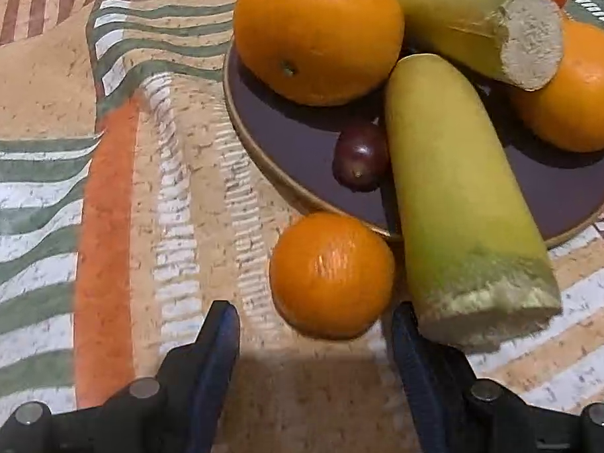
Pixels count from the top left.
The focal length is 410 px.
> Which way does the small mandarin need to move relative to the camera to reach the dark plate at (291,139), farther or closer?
farther
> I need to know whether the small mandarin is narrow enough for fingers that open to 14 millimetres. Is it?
No.
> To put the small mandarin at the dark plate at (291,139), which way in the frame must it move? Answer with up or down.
up
